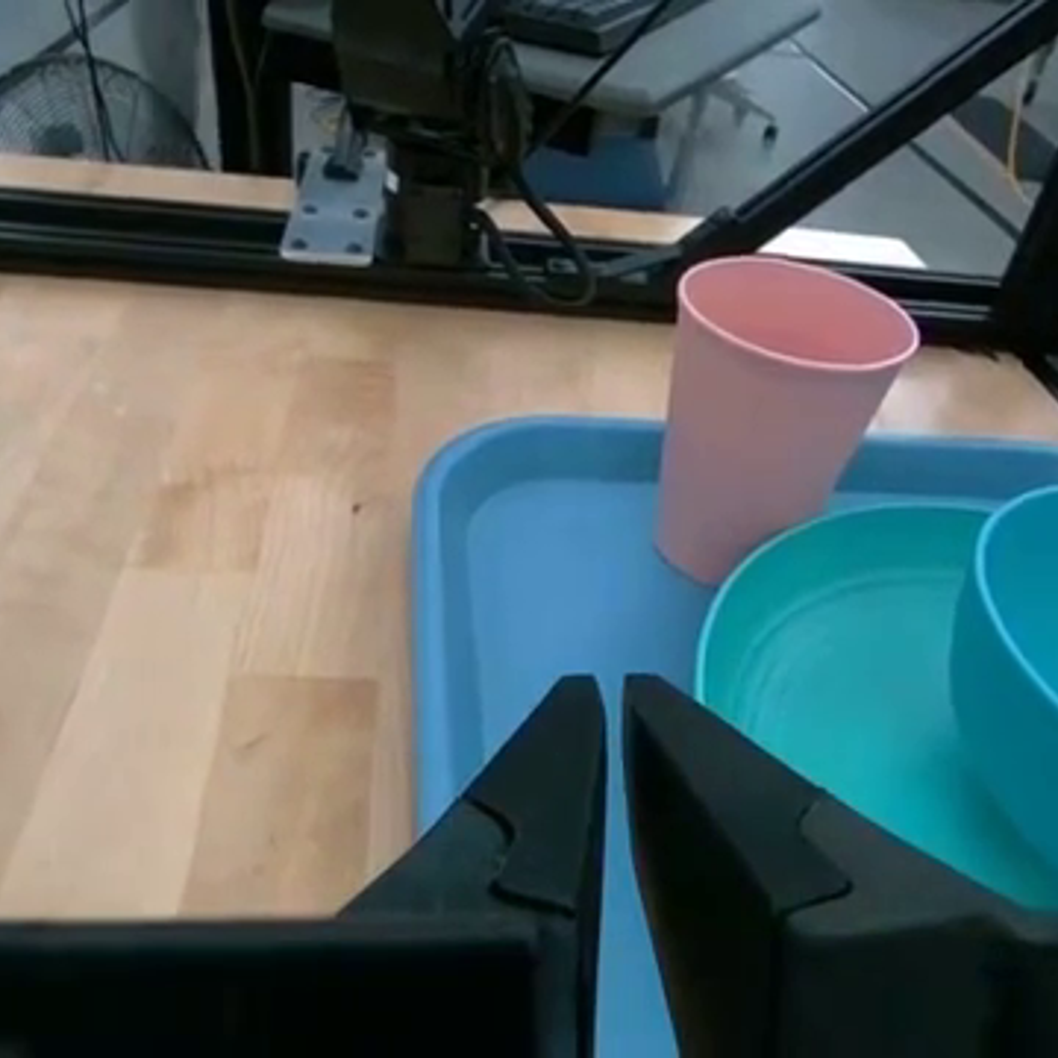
Width of the pale pink plastic cup please. Give it in cm.
6.8 centimeters
What depth does the camera see the pale pink plastic cup at? Give it in cm.
30.8 centimeters
Length of the pale pink plastic cup? Give it in cm.
10.0 centimeters
